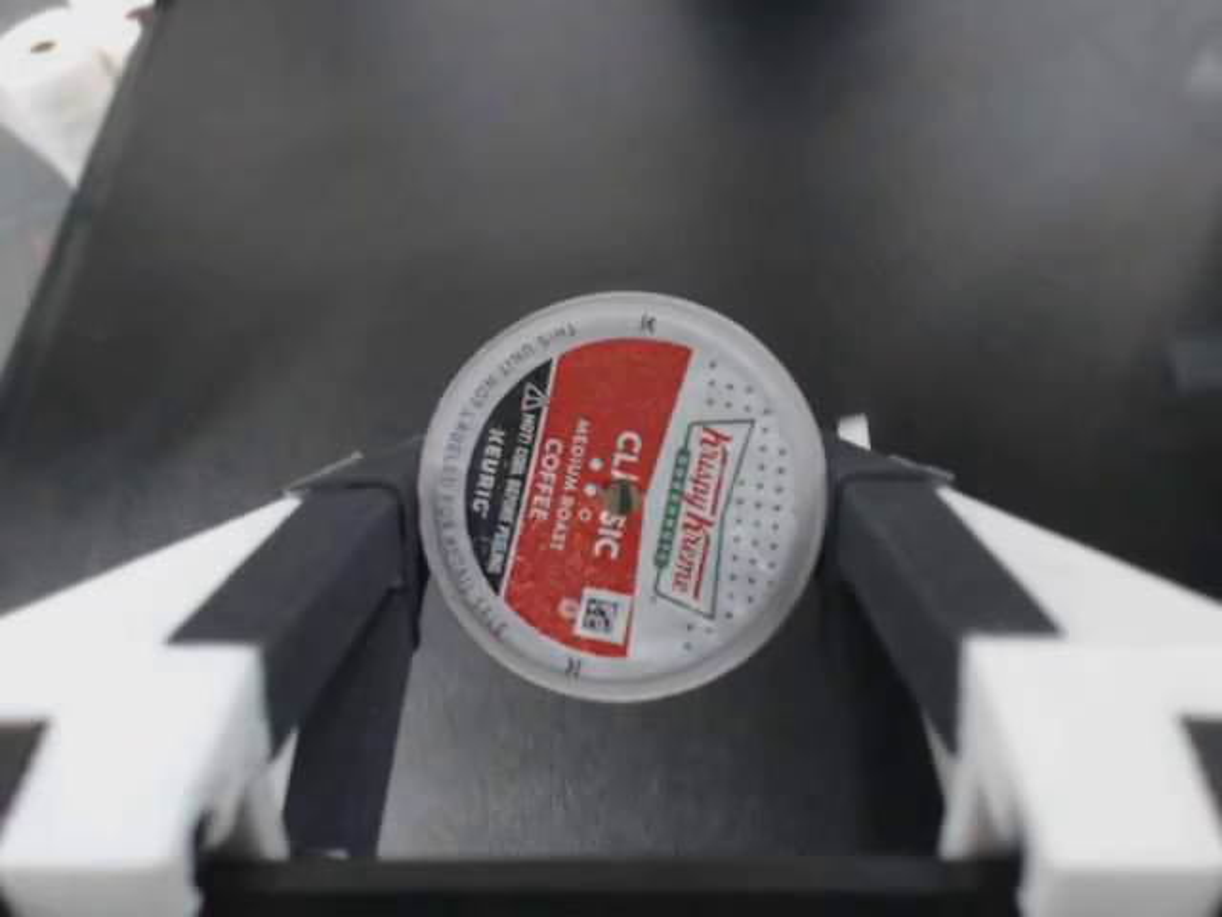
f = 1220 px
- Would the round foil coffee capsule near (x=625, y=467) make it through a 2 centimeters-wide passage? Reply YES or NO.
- NO
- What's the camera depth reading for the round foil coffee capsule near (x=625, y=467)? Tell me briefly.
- Approximately 11.3 centimeters.
